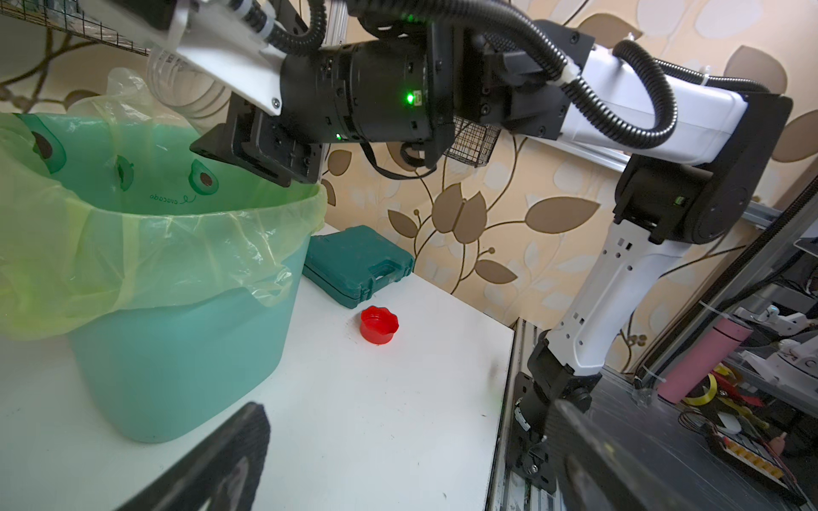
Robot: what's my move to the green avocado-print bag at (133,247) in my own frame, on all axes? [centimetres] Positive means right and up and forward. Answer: [-17.4, 1.0, 10.1]
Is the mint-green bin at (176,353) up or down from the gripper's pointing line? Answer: down
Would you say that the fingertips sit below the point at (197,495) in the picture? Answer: No
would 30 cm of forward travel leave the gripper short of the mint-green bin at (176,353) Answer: No
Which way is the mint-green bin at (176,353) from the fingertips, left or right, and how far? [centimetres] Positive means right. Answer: -20.0
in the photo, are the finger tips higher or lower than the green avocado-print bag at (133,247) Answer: Lower
